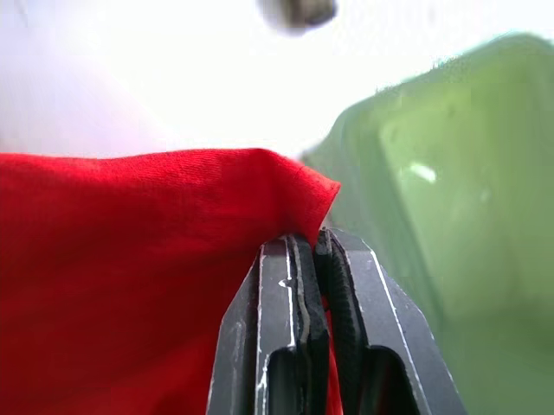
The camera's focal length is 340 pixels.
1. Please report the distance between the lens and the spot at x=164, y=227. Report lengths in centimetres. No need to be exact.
9 centimetres
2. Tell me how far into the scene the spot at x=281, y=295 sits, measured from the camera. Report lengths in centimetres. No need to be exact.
7 centimetres
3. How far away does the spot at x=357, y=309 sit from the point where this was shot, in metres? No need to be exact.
0.06 metres
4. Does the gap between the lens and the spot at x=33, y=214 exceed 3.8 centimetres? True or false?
true
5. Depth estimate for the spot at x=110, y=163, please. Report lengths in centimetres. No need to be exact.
9 centimetres
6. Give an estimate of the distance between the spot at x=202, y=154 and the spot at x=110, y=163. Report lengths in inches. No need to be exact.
1 inch
